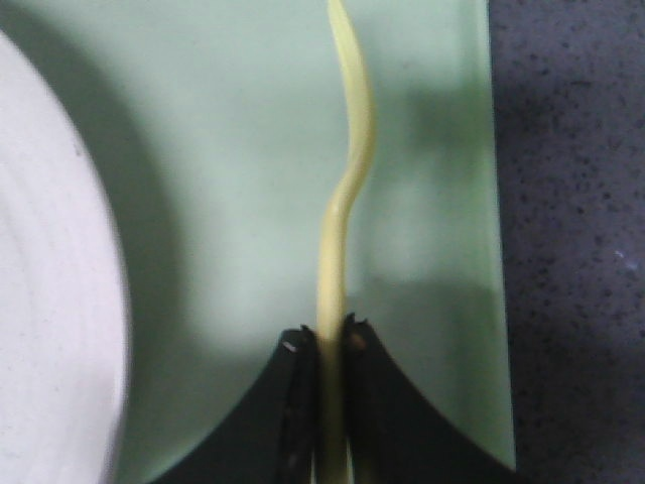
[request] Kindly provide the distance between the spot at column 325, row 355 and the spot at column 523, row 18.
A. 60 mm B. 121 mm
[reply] B.
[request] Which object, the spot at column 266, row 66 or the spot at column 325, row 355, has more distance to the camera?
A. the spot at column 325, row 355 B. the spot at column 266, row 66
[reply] B.
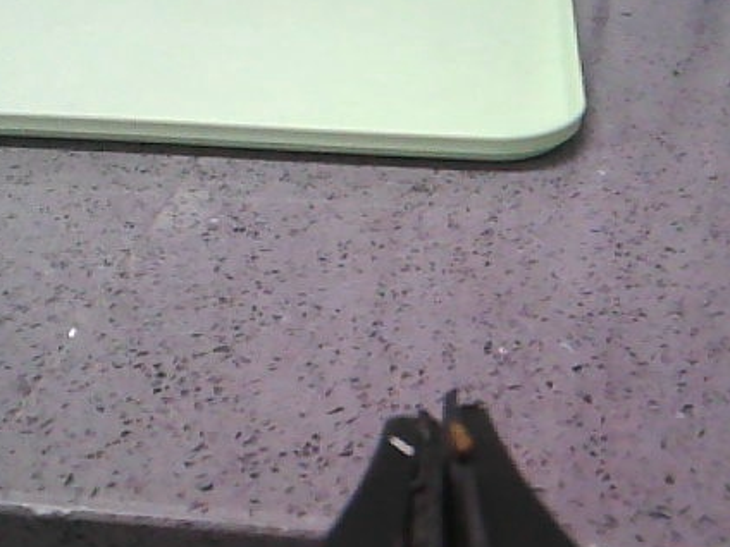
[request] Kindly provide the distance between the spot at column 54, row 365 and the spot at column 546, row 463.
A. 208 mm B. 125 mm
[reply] B.
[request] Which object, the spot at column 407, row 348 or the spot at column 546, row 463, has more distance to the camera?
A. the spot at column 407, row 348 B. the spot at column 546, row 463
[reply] A.
